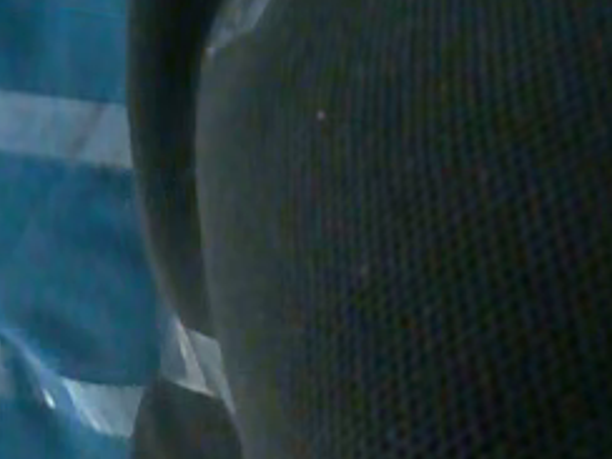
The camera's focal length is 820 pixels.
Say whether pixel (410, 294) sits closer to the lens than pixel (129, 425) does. Yes
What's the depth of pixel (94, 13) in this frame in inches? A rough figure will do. 7 inches
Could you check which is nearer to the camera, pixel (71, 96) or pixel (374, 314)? Pixel (374, 314)
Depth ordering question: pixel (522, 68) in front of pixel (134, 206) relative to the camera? Yes
